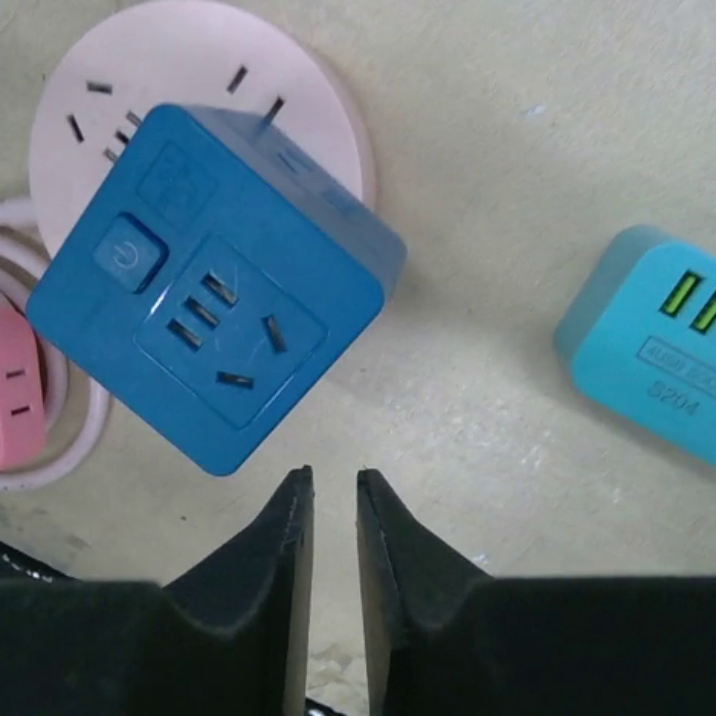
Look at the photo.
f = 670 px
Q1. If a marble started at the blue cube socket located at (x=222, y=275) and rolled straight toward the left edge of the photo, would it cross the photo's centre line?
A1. no

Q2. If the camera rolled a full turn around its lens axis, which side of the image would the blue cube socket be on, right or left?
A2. left

